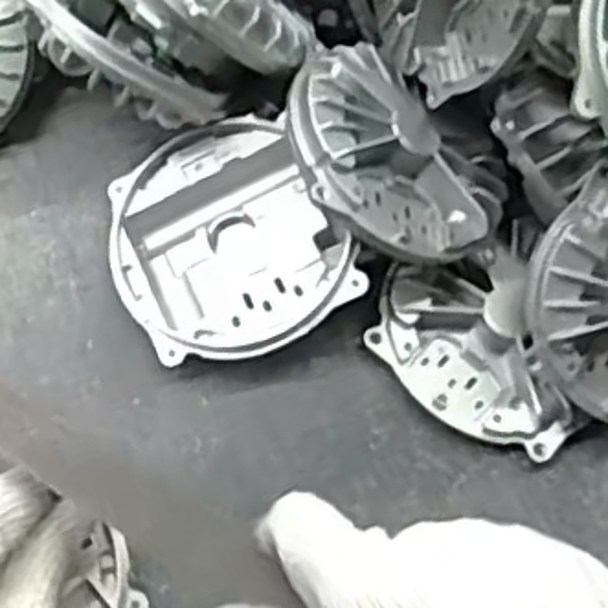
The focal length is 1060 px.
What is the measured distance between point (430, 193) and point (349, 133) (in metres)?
0.052

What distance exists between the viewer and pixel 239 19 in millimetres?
461

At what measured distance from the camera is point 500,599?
340 millimetres

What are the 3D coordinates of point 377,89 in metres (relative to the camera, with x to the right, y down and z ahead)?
(0.032, -0.095, 0.473)

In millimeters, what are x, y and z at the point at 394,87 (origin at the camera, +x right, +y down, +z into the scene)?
(39, -97, 480)

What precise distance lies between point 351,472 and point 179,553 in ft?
0.275

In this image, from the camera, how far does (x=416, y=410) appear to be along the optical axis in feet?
1.576

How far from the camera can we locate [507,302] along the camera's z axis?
18.92 inches

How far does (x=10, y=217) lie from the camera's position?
489 mm

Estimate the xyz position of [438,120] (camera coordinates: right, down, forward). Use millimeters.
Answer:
(59, -82, 483)

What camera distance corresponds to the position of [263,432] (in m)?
0.465

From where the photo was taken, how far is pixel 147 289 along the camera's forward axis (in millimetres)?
463

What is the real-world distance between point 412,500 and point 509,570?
0.114 metres

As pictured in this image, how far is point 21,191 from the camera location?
49.7 cm

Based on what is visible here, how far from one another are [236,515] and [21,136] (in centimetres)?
21.3

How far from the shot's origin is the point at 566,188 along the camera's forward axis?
459 millimetres

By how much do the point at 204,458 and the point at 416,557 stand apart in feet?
0.436
